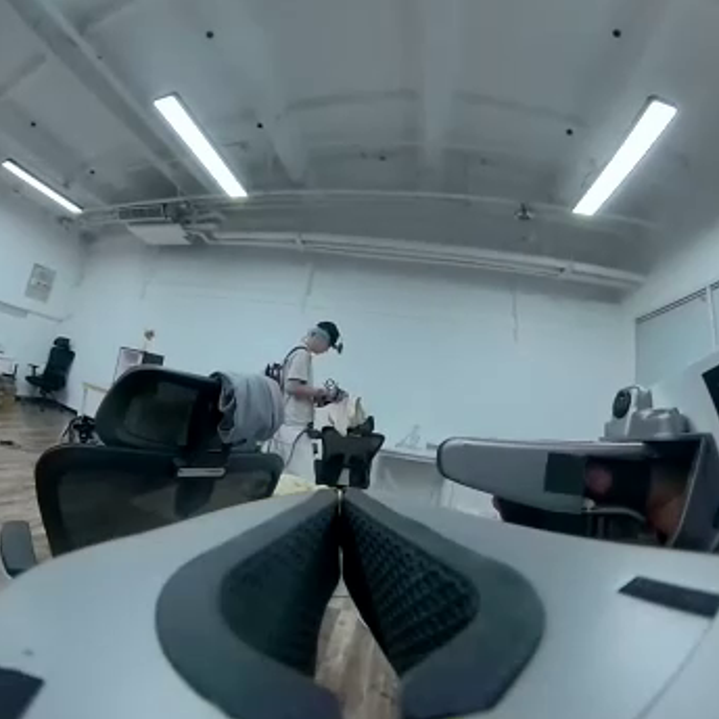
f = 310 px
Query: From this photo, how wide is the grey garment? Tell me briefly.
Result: My estimate is 10.8 cm.
